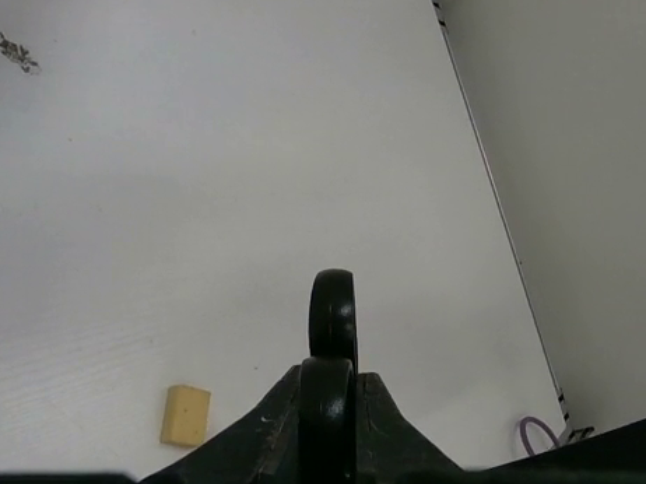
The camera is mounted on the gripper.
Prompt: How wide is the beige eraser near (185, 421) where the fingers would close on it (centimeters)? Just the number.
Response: 2.3

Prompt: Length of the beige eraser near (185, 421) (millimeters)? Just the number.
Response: 33

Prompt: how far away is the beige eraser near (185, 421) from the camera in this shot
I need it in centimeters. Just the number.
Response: 30.3

